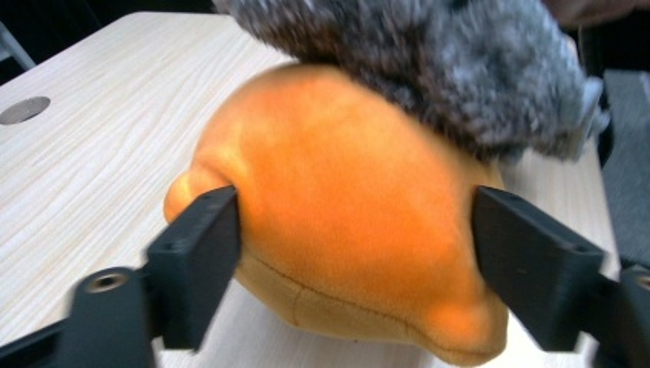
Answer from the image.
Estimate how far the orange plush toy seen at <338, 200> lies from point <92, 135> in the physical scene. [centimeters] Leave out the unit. 31.2
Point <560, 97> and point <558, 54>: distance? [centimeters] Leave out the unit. 1.2
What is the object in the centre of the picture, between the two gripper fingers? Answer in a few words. A plush toy
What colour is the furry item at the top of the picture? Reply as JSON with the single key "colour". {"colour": "grey"}
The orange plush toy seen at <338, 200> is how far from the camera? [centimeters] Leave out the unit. 8.5
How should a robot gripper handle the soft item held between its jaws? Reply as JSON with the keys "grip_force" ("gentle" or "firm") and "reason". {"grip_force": "gentle", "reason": "It is soft and squashy, so a light squeeze holds it without crushing it out of shape."}
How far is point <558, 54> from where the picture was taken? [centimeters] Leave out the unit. 9.2
